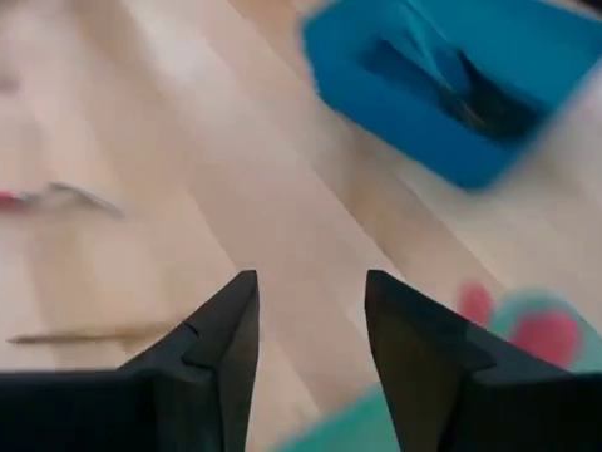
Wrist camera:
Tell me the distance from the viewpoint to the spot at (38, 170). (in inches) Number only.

14.1

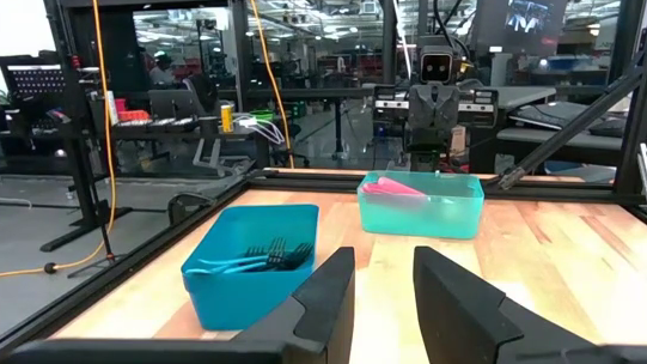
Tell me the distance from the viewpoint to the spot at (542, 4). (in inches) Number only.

45.7

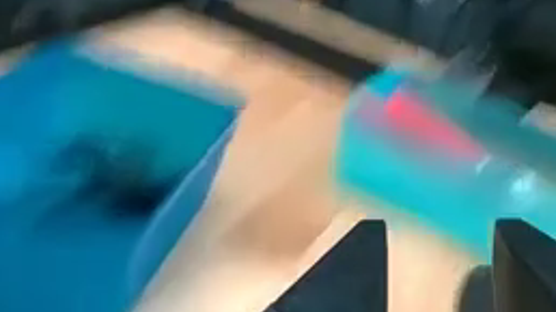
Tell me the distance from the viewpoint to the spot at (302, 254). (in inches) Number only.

17.3

